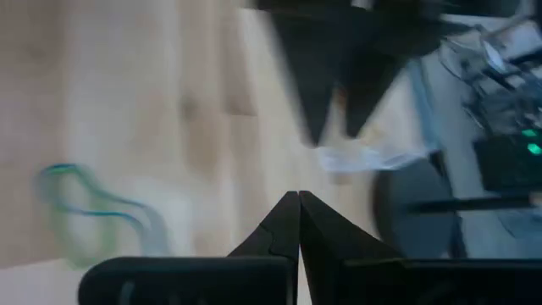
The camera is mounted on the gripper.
- estimated 3D distance, the spot at column 318, row 34 to the spot at column 268, row 169: 188mm
- distance camera to the spot at column 69, row 139: 210mm
- the spot at column 318, row 34 camera distance: 124mm
